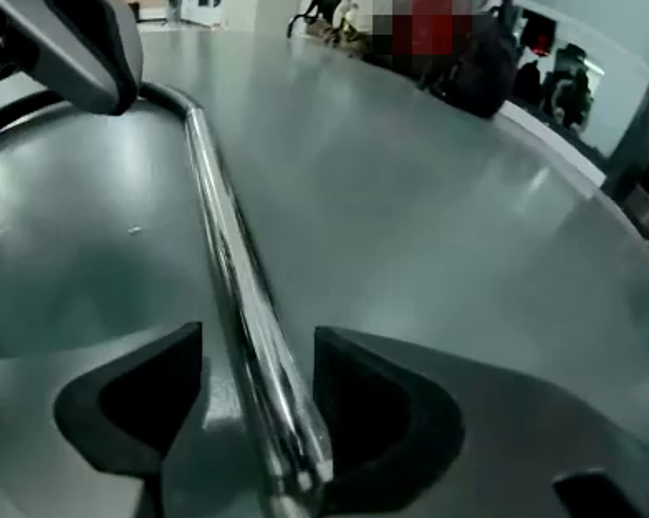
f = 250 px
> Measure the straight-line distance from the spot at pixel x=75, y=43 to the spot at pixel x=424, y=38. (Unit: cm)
129.0 cm
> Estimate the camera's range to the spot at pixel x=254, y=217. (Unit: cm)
25.1 cm
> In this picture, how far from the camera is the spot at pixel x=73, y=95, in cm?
6.6 cm
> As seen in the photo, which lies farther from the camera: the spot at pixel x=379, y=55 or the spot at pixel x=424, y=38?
the spot at pixel x=379, y=55
